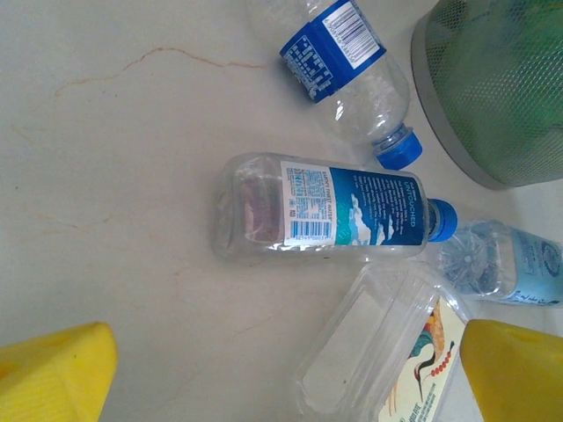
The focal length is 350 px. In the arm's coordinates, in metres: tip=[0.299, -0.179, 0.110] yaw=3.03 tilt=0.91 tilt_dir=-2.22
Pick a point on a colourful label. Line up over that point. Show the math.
Colourful label: pixel (332, 206)
Where the gripper would land: (183, 330)
Offset right in the image ≈ 0.053 m
Offset up in the image ≈ 0.057 m
Image right, in the arm's axes = (cos(yaw), sin(yaw)) = (cos(3.03), sin(3.03)) = (-0.994, 0.111)
Image up, in the arm's axes = (-sin(yaw), cos(yaw)) = (-0.111, -0.994)
Move = offset right × image right + offset up × image up = 0.053 × (-0.994, 0.111) + 0.057 × (-0.111, -0.994) = (-0.059, -0.051) m
Goal = tip + move = (0.299, -0.179) + (-0.059, -0.051) = (0.240, -0.230) m
Distance to move = √((-0.059)² + (-0.051)²) = 0.078 m
Lined up before the move (within 0.02 m)? 0.078 ≥ 0.02, so no
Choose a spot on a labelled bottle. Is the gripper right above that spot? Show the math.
Labelled bottle: pixel (286, 206)
Where the gripper would land: (183, 330)
Offset right in the image ≈ 0.028 m
Offset up in the image ≈ 0.054 m
Image right, in the arm's axes = (cos(yaw), sin(yaw)) = (cos(3.03), sin(3.03)) = (-0.994, 0.111)
Image up, in the arm's axes = (-sin(yaw), cos(yaw)) = (-0.111, -0.994)
Move = offset right × image right + offset up × image up = 0.028 × (-0.994, 0.111) + 0.054 × (-0.111, -0.994) = (-0.034, -0.051) m
Goal = tip + move = (0.299, -0.179) + (-0.034, -0.051) = (0.265, -0.230) m
Distance to move = √((-0.034)² + (-0.051)²) = 0.061 m
Lined up (within 0.02 m)? 0.061 ≥ 0.02, so no
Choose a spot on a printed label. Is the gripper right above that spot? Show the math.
Printed label: pixel (337, 46)
Where the gripper would land: (183, 330)
Offset right in the image ≈ 0.062 m
Offset up in the image ≈ 0.158 m
Image right, in the arm's axes = (cos(yaw), sin(yaw)) = (cos(3.03), sin(3.03)) = (-0.994, 0.111)
Image up, in the arm's axes = (-sin(yaw), cos(yaw)) = (-0.111, -0.994)
Move = offset right × image right + offset up × image up = 0.062 × (-0.994, 0.111) + 0.158 × (-0.111, -0.994) = (-0.079, -0.150) m
Goal = tip + move = (0.299, -0.179) + (-0.079, -0.150) = (0.220, -0.329) m
Distance to move = √((-0.079)² + (-0.150)²) = 0.170 m
Lined up (within 0.02 m)? 0.170 ≥ 0.02, so no
